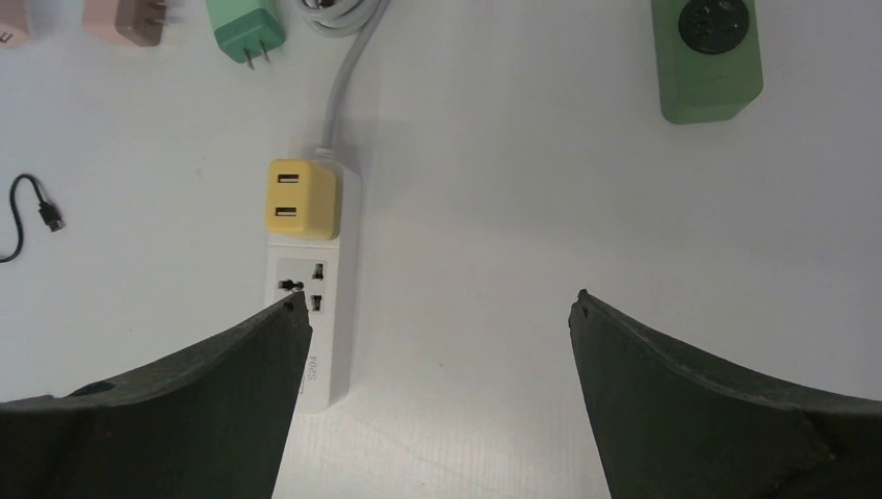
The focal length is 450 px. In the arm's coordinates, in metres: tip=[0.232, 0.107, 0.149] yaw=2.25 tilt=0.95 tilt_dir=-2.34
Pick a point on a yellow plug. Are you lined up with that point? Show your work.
Yellow plug: pixel (302, 191)
Going straight down, the gripper lands at: (479, 286)
Gap right in the picture ≈ -0.087 m
Gap up in the picture ≈ 0.052 m
Picture right, in the arm's axes = (cos(yaw), sin(yaw)) = (cos(2.25), sin(2.25)) = (-0.628, 0.778)
Picture up, in the arm's axes = (-sin(yaw), cos(yaw)) = (-0.778, -0.628)
Move = gap right · picture right + gap up · picture up = -0.087 · (-0.628, 0.778) + 0.052 · (-0.778, -0.628) = (0.014, -0.100) m
Target = tip + move = (0.232, 0.107) + (0.014, -0.100) = (0.246, 0.007) m
Distance to move = √(0.014² + (-0.100)²) = 0.101 m
Lined up (within 0.02 m)? 0.101 ≥ 0.02, so no
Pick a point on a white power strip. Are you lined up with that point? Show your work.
White power strip: pixel (310, 262)
Going straight down, the gripper lands at: (479, 286)
Gap right in the picture ≈ -0.103 m
Gap up in the picture ≈ 0.015 m
Picture right, in the arm's axes = (cos(yaw), sin(yaw)) = (cos(2.25), sin(2.25)) = (-0.628, 0.778)
Picture up, in the arm's axes = (-sin(yaw), cos(yaw)) = (-0.778, -0.628)
Move = gap right · picture right + gap up · picture up = -0.103 · (-0.628, 0.778) + 0.015 · (-0.778, -0.628) = (0.053, -0.090) m
Target = tip + move = (0.232, 0.107) + (0.053, -0.090) = (0.285, 0.017) m
Distance to move = √(0.053² + (-0.090)²) = 0.104 m
Lined up (within 0.02 m)? 0.104 ≥ 0.02, so no
